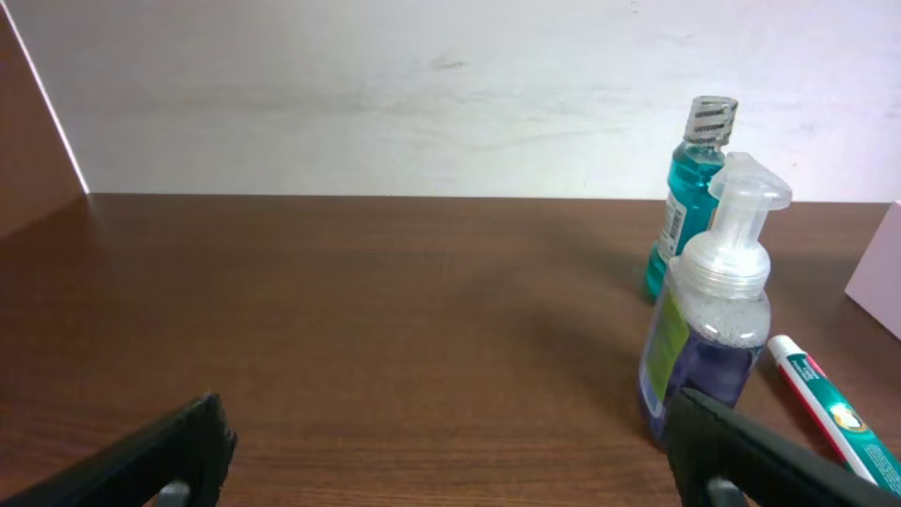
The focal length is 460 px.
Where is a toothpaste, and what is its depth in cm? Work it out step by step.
Pixel: (831, 414)
Edge pixels: (822, 428), (851, 404)
Span in the image = √((851 − 822)² + (428 − 404)²) = 38 px
Real span ≈ 2.4 cm
Depth = focal length × real span ÷ span in the image = 460 × 2.4 ÷ 38 = 29.1 cm
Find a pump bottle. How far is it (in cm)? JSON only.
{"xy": [710, 304], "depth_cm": 23.6}
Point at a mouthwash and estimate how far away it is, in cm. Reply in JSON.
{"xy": [687, 197], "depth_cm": 36.0}
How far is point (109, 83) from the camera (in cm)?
58.3
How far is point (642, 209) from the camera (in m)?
0.592
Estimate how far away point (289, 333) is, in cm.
38.4
